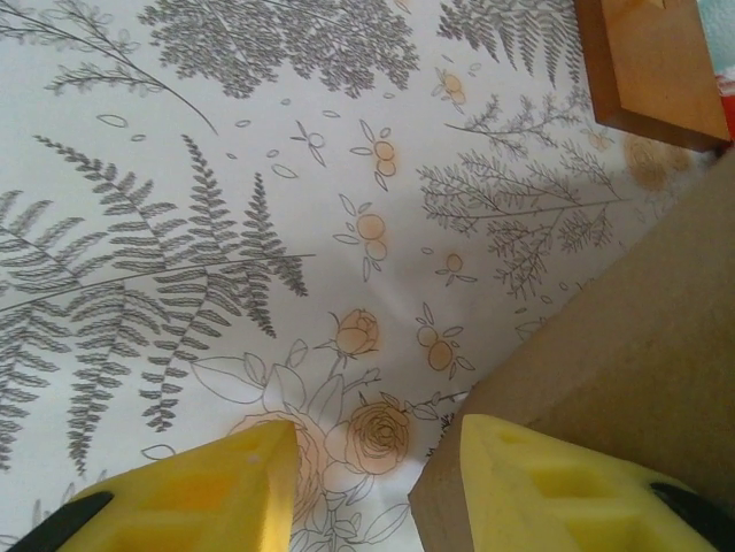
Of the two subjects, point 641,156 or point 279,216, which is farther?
point 641,156

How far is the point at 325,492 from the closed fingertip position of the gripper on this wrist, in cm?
7.7

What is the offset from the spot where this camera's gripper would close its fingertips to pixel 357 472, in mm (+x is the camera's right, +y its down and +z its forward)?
(-7, 37, 69)

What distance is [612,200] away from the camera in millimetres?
265

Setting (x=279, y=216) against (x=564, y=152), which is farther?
(x=564, y=152)

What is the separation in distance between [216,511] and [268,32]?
18.3 cm

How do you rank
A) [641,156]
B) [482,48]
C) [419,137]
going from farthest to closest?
[641,156], [482,48], [419,137]

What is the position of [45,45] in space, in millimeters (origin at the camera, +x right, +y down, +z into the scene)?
(-107, -76, 145)

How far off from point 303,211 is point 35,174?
0.09 metres

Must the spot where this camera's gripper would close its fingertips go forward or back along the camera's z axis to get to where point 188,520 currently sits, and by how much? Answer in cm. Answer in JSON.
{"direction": "back", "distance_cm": 3.5}

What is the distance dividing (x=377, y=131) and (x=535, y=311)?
0.374ft

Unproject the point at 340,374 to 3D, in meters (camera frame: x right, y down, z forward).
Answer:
(-0.012, 0.036, 0.167)

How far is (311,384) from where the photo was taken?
162mm

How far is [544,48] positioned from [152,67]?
221mm

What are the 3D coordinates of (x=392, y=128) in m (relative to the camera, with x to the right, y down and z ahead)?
(0.009, -0.067, 0.202)

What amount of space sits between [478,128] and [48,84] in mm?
180

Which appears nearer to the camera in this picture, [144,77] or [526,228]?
[144,77]

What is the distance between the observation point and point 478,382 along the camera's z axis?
7.65 inches

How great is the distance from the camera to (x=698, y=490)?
0.07m

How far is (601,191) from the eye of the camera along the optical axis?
0.26m

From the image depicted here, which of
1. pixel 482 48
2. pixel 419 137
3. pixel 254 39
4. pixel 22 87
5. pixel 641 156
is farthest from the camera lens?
pixel 641 156

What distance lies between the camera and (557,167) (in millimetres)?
249

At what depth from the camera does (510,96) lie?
0.24 metres

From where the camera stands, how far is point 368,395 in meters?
0.17

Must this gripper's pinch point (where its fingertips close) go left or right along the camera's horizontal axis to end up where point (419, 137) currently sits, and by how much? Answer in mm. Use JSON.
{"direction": "right", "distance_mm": 21}

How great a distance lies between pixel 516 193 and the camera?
0.752 feet

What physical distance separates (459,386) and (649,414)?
116 mm
